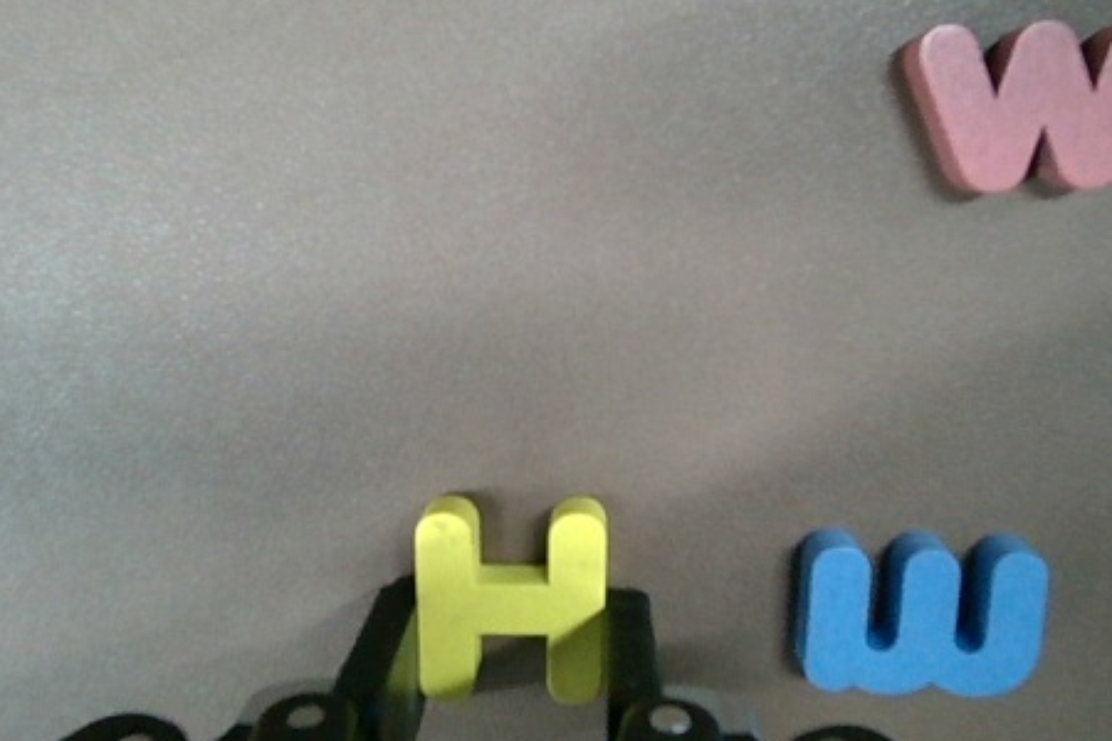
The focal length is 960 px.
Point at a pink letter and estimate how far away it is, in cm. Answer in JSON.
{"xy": [1061, 102], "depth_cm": 13.6}
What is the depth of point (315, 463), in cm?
15.4
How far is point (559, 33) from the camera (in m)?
0.144
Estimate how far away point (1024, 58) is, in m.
0.135
